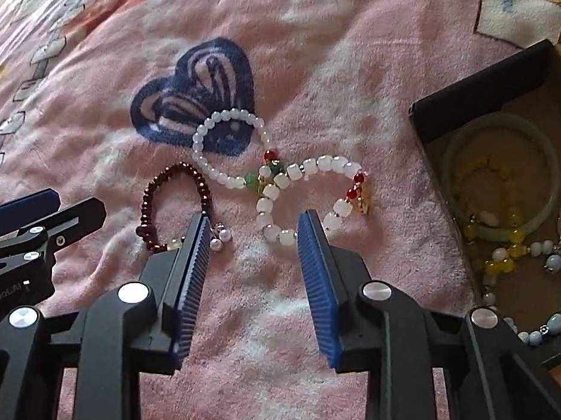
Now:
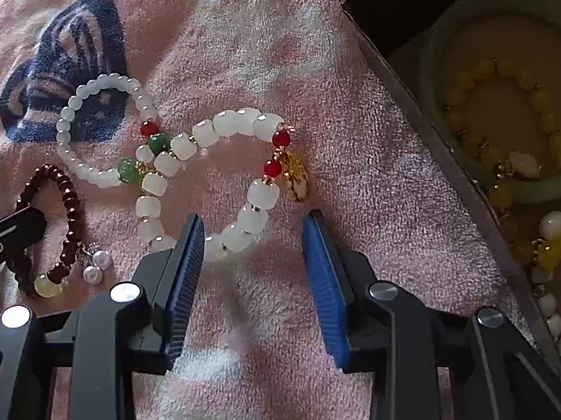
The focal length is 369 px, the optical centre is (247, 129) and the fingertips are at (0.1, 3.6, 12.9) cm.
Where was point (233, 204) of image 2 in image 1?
[323, 211]
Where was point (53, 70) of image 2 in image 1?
[190, 94]
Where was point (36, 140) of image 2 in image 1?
[172, 143]
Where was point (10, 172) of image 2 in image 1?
[142, 161]
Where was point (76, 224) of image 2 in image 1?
[208, 208]
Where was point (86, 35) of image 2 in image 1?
[221, 74]
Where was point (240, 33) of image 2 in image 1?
[340, 106]
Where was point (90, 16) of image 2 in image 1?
[226, 60]
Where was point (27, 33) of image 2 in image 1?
[159, 53]
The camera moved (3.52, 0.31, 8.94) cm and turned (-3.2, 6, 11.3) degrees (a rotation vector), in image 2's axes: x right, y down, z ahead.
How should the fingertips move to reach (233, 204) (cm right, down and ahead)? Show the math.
Same point in image 1: (323, 211)
Lens distortion: small
Corrected for the turn = (323, 211) rotated by (3.2, -6, -11.3) degrees = (295, 176)
Disparity in x = 295 - 233 = 62 px
Pixels from centre = 295 - 247 = 48 px
Depth = (focal length * move right - pixels from centre * move ahead) / disparity = (369 * 3.52 - 48 * 8.94) / 62 = (1298.88 - 429.12) / 62 = 869.76 / 62 = 14.0 cm
Right of the camera = (x - centre x) * depth / focal length = (233 - 247) * 14.0 / 369 = -0.5 cm
Down from the camera = (y - centre y) * depth / focal length = (204 - 129) * 14.0 / 369 = 2.8 cm
From the fingertips = (right, down, depth) - fingertips = (-0.5, 2.8, 14.0) - (0.1, 3.6, 12.9) = (-0.6, -0.8, 1.1) cm
Between the fingers? maybe
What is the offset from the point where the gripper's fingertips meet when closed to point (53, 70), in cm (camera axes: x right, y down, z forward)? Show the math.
Same point in image 1: (190, 94)
Lens distortion: too large to triangulate
Depth ~ 20.5 cm
Right of the camera ~ -12.1 cm
Down from the camera ~ -3.7 cm
From the fingertips = (right, down, depth) - fingertips = (-12.1, -3.7, 20.5) - (0.1, 3.6, 12.9) = (-12.2, -7.3, 7.6) cm
Between the fingers? no
